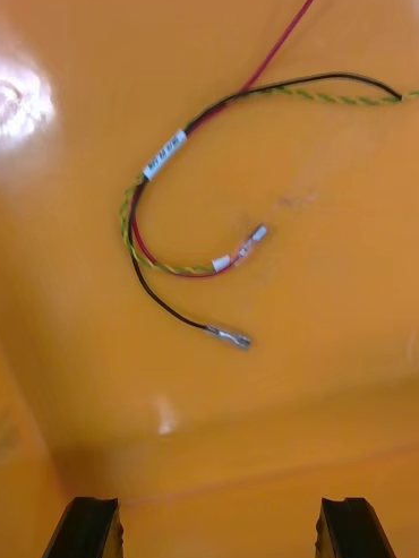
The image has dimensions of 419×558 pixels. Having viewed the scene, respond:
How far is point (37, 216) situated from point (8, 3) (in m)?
0.084

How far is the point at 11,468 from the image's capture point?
0.214 metres

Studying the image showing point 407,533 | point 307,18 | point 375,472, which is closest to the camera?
point 307,18

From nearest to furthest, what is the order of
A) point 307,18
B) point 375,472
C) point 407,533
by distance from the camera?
point 307,18
point 407,533
point 375,472

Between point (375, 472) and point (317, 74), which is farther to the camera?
point (375, 472)

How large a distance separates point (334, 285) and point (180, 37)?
12.3 cm

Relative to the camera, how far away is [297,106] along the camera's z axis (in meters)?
0.185

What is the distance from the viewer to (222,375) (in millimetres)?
221

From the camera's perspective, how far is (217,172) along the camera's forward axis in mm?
194

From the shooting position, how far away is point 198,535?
0.723 feet

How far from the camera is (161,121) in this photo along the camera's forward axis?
0.190 metres

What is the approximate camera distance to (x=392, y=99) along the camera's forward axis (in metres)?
0.181

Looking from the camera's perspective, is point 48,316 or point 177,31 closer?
point 177,31

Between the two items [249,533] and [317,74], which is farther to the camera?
[249,533]

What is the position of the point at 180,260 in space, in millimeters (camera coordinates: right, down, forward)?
(-13, -8, 206)

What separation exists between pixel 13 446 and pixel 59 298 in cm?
7.8

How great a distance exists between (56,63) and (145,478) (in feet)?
0.678

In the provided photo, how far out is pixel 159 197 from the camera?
0.651ft

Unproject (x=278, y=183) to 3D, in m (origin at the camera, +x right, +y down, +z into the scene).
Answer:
(0.030, -0.041, 0.194)

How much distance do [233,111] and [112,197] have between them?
0.209 feet

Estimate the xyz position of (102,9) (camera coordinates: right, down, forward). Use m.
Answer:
(-0.042, -0.106, 0.179)

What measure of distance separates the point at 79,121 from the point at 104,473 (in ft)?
0.592

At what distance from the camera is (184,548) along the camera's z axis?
0.217m
